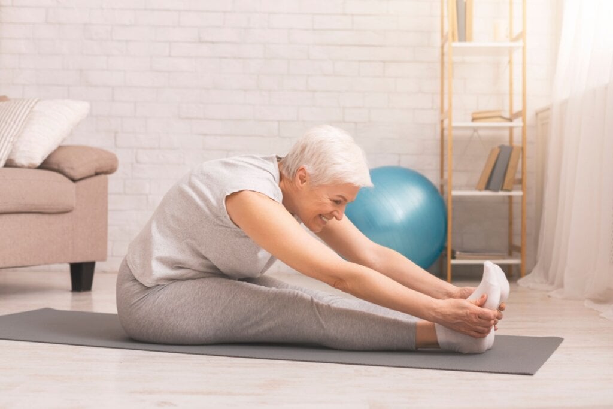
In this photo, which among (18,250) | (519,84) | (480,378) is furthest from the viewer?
(519,84)

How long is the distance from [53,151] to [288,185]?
1.77 m

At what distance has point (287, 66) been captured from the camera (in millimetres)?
4234

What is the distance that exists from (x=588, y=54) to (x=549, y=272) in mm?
1013

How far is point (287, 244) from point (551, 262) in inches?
91.3

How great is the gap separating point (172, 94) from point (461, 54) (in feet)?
5.26

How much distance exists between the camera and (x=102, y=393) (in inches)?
59.1

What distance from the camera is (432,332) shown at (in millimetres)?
1887

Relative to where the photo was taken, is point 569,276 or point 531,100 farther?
point 531,100

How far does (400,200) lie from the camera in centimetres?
360

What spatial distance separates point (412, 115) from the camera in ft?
13.9

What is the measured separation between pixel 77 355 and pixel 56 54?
9.09ft

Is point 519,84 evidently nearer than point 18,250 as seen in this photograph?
No

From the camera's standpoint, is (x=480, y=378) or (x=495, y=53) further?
(x=495, y=53)

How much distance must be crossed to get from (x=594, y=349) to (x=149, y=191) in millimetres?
2783

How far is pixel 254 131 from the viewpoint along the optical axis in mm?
4250

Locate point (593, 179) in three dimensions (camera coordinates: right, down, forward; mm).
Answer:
(1156, -101, 3086)

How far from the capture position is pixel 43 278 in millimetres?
3973

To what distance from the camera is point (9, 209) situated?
9.75 feet

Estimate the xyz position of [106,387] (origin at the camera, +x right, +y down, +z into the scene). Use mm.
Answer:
(-403, 370, 1546)

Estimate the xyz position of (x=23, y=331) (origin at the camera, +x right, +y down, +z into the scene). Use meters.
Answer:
(-0.82, 0.37, 2.23)

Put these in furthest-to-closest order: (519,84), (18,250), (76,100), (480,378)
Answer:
1. (519,84)
2. (76,100)
3. (18,250)
4. (480,378)

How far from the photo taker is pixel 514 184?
13.0 ft
